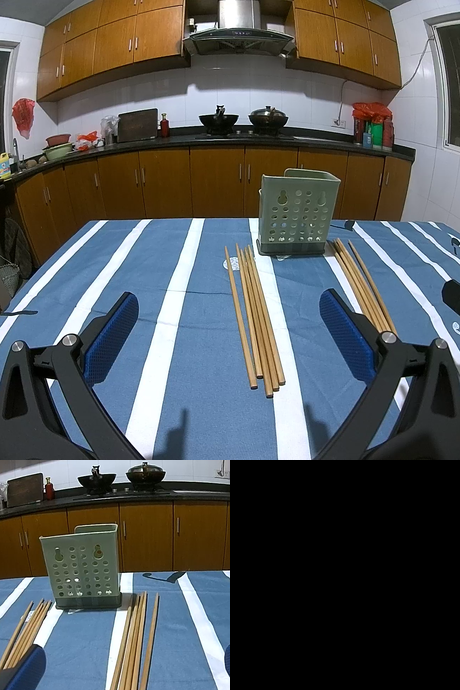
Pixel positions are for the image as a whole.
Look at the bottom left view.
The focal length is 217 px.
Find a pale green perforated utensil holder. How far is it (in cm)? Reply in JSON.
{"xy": [84, 566], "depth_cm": 36.3}
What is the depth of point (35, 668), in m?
0.092
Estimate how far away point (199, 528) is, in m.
1.500
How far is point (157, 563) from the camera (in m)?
1.623
